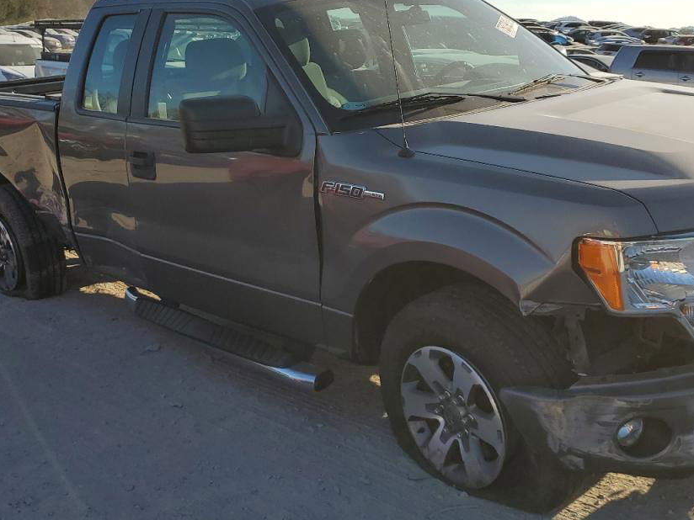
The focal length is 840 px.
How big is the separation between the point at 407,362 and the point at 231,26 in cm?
177

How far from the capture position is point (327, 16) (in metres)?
3.89

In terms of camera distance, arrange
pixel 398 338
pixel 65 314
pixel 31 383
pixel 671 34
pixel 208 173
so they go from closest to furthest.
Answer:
pixel 398 338 < pixel 208 173 < pixel 31 383 < pixel 65 314 < pixel 671 34

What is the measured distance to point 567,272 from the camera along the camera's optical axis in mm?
2749

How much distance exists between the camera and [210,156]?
3.99 meters

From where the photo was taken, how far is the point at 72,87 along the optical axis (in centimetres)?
493

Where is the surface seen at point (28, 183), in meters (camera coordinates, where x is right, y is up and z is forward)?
(-2.12, 0.52, 5.71)

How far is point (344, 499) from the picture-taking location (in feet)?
11.5

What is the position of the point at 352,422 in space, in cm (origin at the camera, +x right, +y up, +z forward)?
(3, -79, 414)

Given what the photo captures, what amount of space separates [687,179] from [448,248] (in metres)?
0.85

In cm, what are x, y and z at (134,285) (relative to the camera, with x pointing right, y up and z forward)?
(-124, -15, 499)

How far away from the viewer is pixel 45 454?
400cm

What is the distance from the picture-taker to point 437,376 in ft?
10.8

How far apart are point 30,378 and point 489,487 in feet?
9.25

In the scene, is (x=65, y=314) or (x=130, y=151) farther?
(x=65, y=314)

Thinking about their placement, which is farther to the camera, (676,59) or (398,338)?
(676,59)

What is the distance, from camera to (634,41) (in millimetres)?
36555

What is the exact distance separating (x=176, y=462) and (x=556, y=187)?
7.04ft

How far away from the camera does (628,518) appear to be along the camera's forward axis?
128 inches

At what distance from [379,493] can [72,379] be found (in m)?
2.12

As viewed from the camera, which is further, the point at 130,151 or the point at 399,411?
the point at 130,151

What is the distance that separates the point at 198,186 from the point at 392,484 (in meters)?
1.68

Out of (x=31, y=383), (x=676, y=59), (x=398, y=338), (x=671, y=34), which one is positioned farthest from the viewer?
(x=671, y=34)
